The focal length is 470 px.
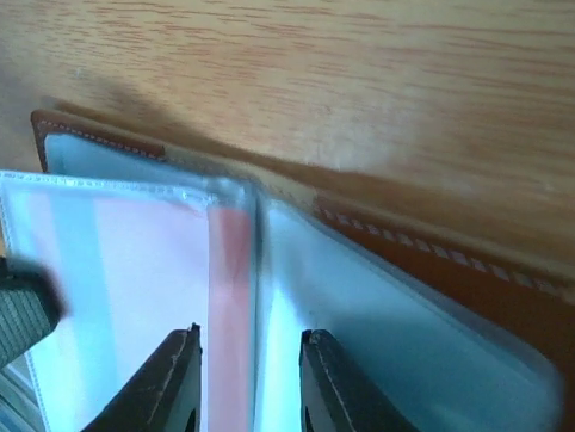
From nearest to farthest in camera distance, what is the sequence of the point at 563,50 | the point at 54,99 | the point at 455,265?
1. the point at 563,50
2. the point at 455,265
3. the point at 54,99

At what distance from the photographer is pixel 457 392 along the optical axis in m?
0.10

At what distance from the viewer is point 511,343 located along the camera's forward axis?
0.290ft

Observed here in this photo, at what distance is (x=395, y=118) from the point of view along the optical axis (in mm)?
83

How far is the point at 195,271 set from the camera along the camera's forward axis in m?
0.12

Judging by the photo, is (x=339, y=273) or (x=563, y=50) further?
(x=339, y=273)

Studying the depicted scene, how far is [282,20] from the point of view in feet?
0.28

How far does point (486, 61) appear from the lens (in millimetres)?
72

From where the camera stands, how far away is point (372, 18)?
3.07 inches

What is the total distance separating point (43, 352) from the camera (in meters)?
0.15

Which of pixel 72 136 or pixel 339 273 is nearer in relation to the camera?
pixel 339 273

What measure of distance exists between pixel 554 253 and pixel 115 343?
119 millimetres

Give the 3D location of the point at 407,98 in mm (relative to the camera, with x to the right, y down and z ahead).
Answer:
(20, -20, 81)

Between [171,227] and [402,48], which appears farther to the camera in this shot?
[171,227]

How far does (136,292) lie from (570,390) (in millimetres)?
99

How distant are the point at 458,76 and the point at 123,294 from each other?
0.331 feet

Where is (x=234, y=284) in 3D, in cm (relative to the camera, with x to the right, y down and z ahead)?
(-1.3, 1.6, 11.3)

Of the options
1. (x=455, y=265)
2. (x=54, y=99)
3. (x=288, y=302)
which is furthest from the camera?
(x=54, y=99)

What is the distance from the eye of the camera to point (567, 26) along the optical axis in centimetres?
6.5

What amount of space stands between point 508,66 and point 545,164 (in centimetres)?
1.6

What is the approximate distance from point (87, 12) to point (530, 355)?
0.12 meters

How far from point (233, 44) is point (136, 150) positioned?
0.150ft

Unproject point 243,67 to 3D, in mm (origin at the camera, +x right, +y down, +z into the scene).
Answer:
(-9, -31, 95)
